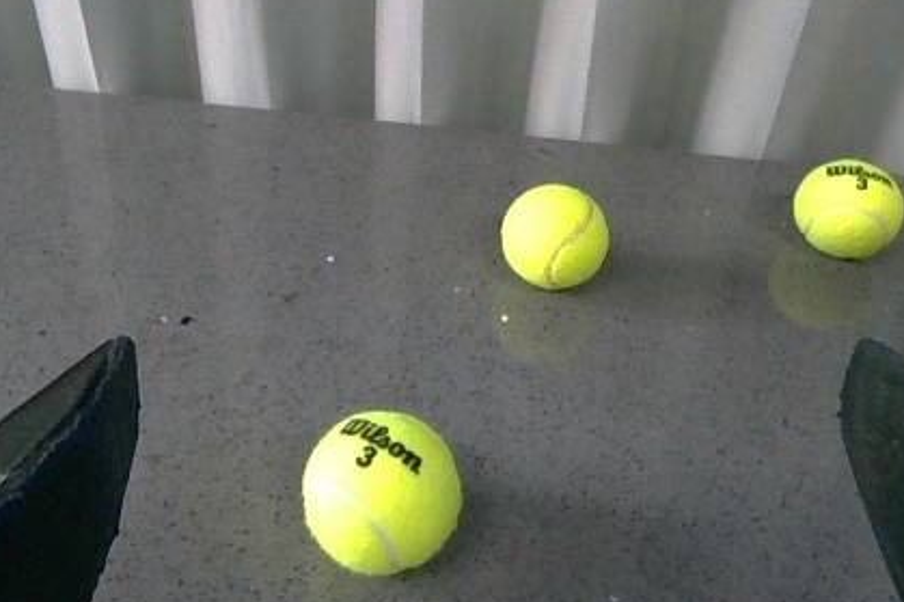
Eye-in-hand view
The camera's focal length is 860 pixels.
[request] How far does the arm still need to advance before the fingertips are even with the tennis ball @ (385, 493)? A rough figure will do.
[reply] about 0.16 m
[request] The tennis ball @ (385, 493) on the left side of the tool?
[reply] yes
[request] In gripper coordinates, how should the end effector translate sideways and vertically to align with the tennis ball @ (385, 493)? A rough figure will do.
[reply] left: 0.02 m; down: 0.20 m
